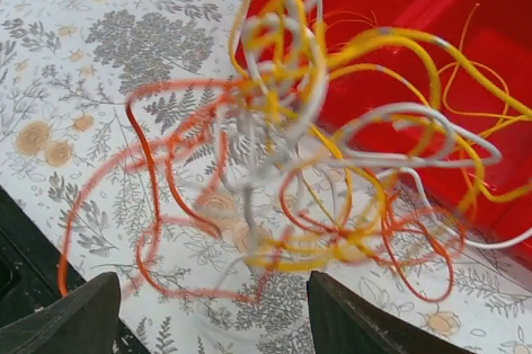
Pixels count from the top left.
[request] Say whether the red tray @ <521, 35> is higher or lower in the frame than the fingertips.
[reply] higher
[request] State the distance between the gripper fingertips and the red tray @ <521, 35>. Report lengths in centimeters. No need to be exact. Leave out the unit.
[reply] 36
